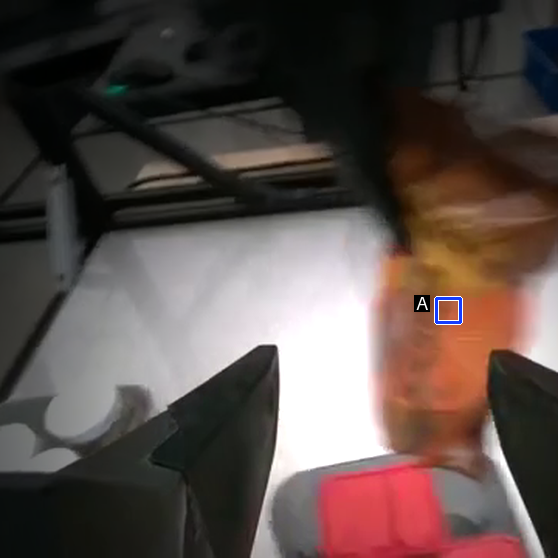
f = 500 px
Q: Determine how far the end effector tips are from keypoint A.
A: 3.0 cm
